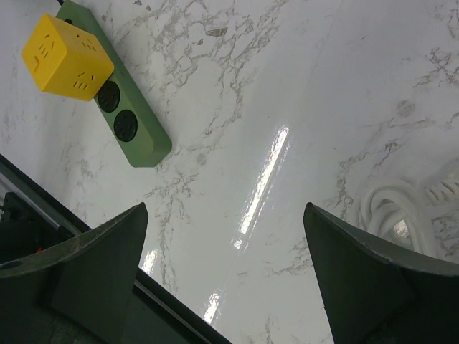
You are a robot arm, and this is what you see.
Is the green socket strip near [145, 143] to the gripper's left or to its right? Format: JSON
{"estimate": "left"}
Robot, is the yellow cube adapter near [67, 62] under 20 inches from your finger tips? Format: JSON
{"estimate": true}
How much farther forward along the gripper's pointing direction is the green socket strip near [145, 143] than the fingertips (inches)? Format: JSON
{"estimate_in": 5.6}
